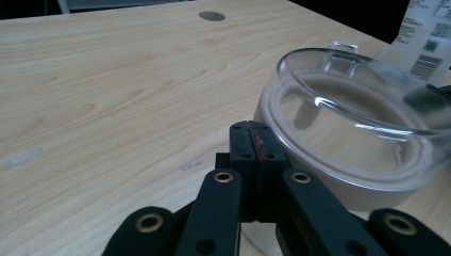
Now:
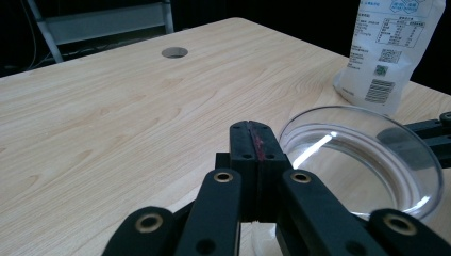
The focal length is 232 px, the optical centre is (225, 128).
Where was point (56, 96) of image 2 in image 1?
[100, 39]
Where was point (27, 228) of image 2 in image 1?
[91, 147]
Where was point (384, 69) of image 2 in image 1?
[435, 45]
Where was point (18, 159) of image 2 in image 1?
[71, 88]
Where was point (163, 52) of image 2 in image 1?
[200, 14]
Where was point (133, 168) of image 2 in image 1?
[187, 108]
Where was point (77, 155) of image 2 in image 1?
[129, 91]
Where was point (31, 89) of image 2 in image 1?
[73, 29]
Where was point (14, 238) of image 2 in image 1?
[80, 154]
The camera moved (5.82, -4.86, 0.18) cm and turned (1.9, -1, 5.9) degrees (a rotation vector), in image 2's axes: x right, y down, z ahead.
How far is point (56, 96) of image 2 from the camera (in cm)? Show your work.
Same point in image 1: (100, 39)
Lens distortion: small
With the camera's turn undone = (100, 39) rotated by (-1.9, 1, -5.9) degrees = (99, 61)
Disparity in x = 99 - 56 = 43 px
Pixels from centre = 99 - 225 = -126 px
Depth = (focal length * move right - pixels from centre * move ahead) / disparity = (232 * 5.82 - (-126) * 0.18) / 43 = (1350.24 - (-22.68)) / 43 = 1372.92 / 43 = 31.9 cm
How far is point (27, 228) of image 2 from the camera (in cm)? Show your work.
Same point in image 1: (91, 147)
Lens distortion: small
With the camera's turn undone = (91, 147) rotated by (-1.9, 1, -5.9) degrees = (99, 168)
Disparity in x = 99 - 27 = 72 px
Pixels from centre = 99 - 225 = -126 px
Depth = (focal length * move right - pixels from centre * move ahead) / disparity = (232 * 5.82 - (-126) * 0.18) / 72 = (1350.24 - (-22.68)) / 72 = 1372.92 / 72 = 19.1 cm
